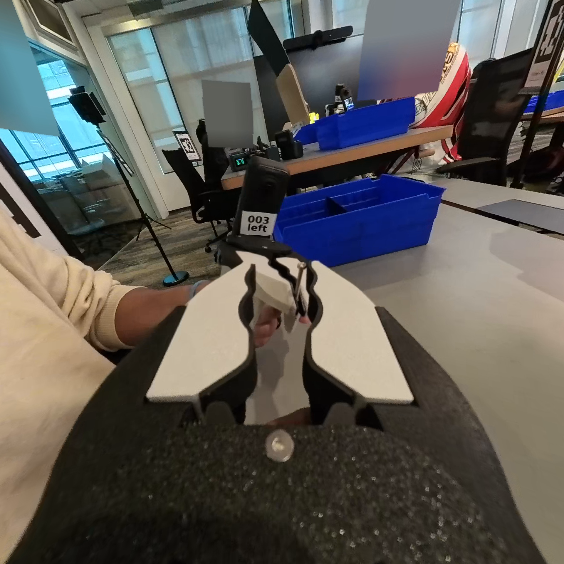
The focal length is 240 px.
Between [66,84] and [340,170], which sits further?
[66,84]

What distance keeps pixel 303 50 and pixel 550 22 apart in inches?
127.36

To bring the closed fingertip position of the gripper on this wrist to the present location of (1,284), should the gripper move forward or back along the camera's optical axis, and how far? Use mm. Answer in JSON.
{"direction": "forward", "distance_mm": 90}

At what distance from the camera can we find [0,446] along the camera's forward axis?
0.19 metres

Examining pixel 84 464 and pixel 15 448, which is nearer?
pixel 84 464

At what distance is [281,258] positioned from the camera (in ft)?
0.75

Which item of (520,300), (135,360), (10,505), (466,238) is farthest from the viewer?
(466,238)

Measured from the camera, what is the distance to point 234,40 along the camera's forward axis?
12.440ft

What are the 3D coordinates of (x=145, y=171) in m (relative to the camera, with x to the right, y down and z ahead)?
(-2.517, -2.050, 4.374)

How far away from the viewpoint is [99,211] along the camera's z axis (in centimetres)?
393.9

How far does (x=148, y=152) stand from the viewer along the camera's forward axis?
4.38m

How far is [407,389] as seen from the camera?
6.4cm

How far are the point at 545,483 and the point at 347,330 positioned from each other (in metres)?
0.21

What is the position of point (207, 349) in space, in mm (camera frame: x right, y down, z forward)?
(-24, 21, 75)

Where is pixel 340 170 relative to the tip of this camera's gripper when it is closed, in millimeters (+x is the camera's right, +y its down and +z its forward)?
(195, -359, 637)

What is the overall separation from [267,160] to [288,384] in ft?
0.78

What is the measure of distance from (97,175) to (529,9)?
763.1 cm

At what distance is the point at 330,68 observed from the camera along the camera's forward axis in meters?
3.24

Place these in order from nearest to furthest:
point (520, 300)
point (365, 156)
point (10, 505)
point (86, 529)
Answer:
point (86, 529) → point (10, 505) → point (520, 300) → point (365, 156)

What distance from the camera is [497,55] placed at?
4.18m

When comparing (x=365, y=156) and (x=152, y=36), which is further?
(x=152, y=36)

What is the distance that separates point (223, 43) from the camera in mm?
3803

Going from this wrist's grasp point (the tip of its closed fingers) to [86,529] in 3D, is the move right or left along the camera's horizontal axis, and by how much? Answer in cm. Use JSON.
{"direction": "left", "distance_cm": 3.1}

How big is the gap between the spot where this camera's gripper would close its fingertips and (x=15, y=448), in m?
0.27

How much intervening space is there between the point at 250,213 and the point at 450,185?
0.74 m

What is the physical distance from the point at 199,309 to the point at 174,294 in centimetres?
29.8

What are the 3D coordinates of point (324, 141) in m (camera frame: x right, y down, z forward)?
(0.162, -0.536, 0.901)
